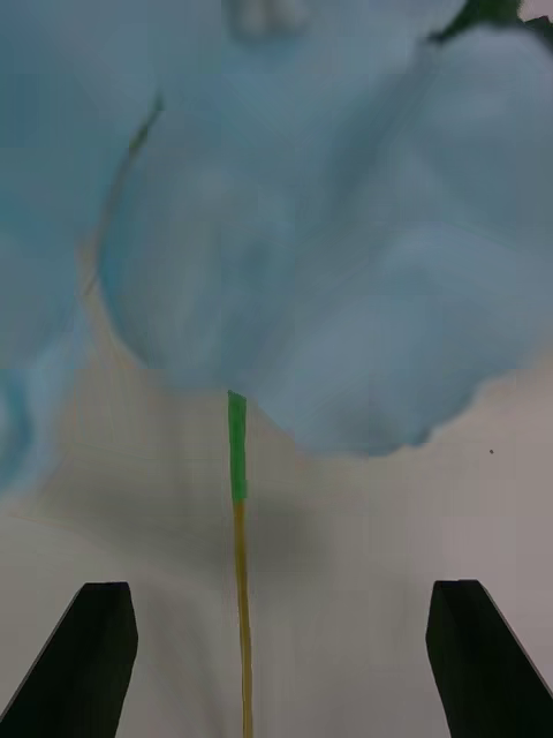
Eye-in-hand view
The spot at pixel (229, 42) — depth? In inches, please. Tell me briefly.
Looks like 4.7 inches.

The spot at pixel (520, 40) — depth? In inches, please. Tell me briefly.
Looks like 4.7 inches.

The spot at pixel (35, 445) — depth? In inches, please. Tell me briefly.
Looks like 5.1 inches.

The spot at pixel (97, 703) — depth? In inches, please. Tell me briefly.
Looks like 3.2 inches.

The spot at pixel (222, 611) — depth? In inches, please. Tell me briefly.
Looks like 5.3 inches.

